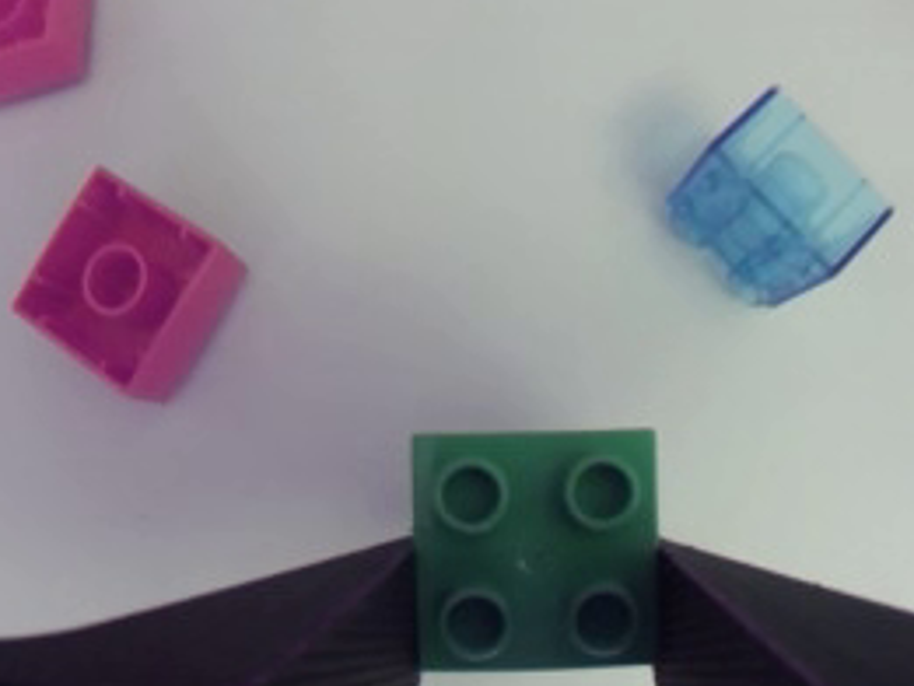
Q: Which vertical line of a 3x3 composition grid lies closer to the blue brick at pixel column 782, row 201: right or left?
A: right
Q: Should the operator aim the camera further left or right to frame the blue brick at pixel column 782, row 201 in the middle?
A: right
